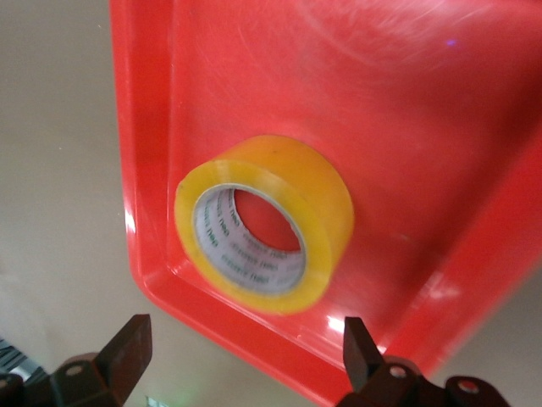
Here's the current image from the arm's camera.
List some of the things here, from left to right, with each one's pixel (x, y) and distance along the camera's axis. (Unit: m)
- yellow tape roll: [285, 172]; 0.182 m
- red plastic tray: [429, 113]; 0.171 m

